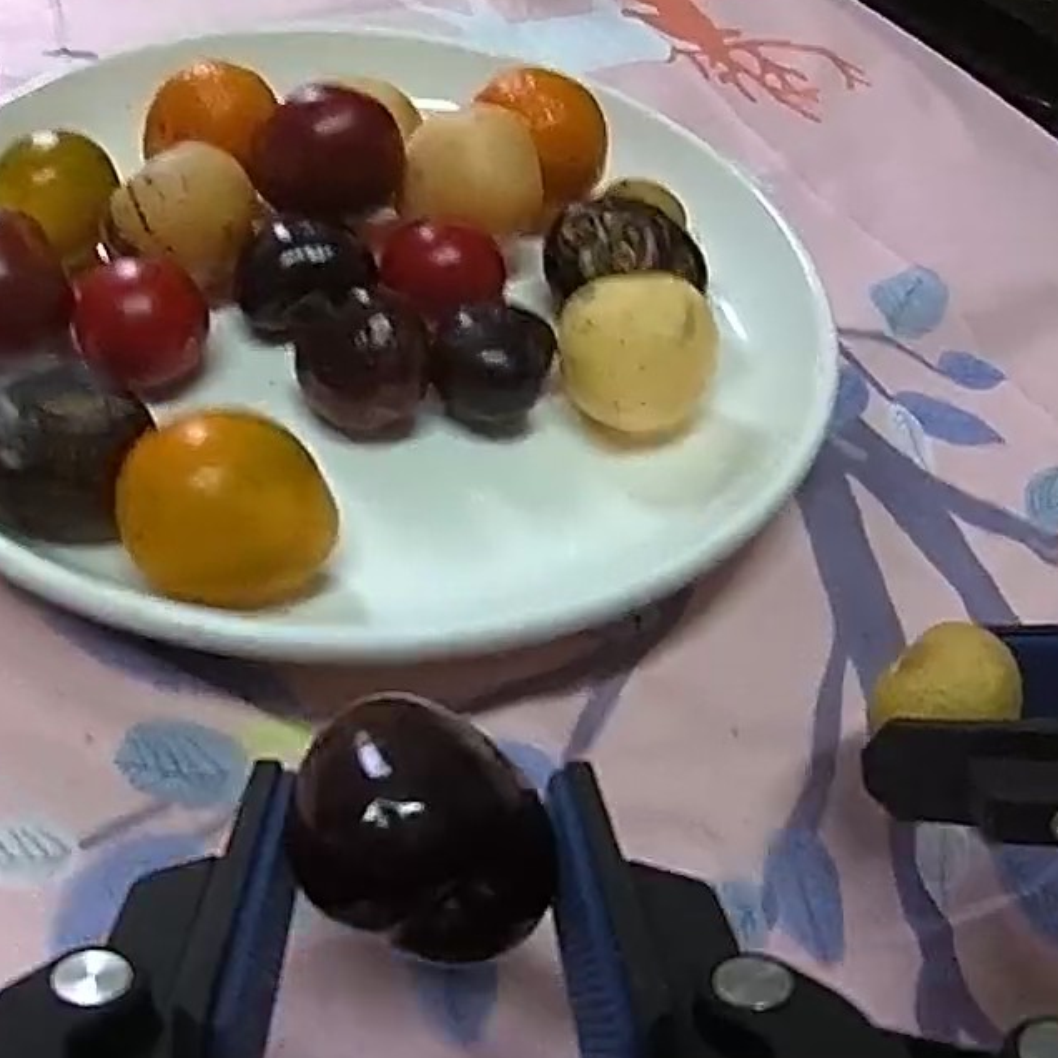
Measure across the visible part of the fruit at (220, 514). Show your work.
Real size: about 3.8 cm
Edge pixels: (133, 558), (316, 466)
Size in pixels = sqrt((316 - 133)^2 + (558 - 466)^2) = 205 px
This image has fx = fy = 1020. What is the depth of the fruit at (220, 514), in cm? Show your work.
Depth = focal length * real size / size in pixels = 1020 * 3.8 / 205 = 18.9 cm
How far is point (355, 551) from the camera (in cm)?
21.7
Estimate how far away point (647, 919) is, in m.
0.090
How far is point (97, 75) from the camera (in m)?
0.298
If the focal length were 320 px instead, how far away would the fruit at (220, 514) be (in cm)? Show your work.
Depth = focal length * real size / size in pixels = 320 * 3.8 / 205 = 5.9 cm
